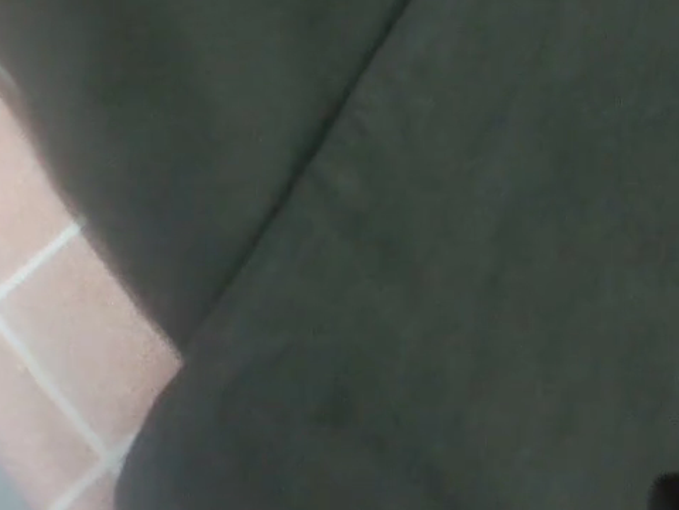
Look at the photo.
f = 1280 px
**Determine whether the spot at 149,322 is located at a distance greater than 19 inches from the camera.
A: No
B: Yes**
A

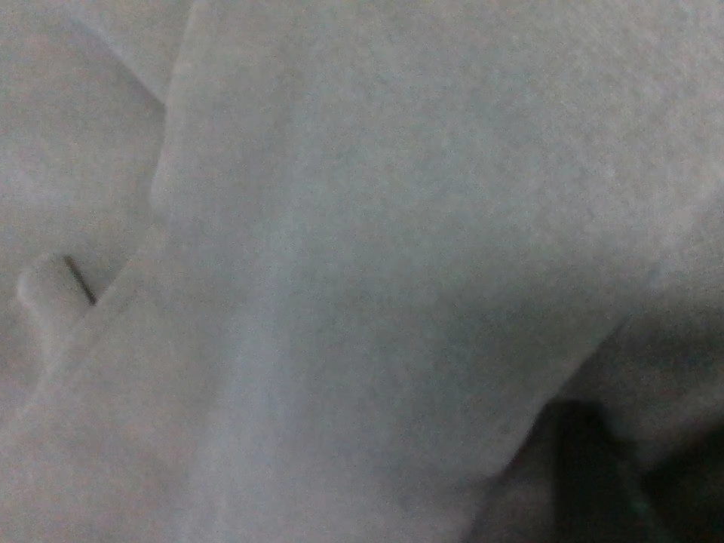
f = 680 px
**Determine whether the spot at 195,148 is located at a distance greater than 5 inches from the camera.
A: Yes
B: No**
A

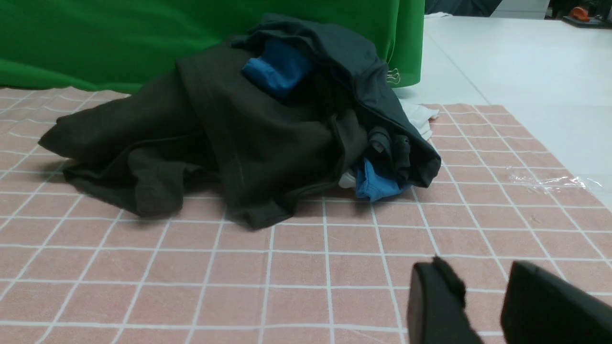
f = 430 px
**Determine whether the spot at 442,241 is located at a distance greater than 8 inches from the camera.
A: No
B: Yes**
B

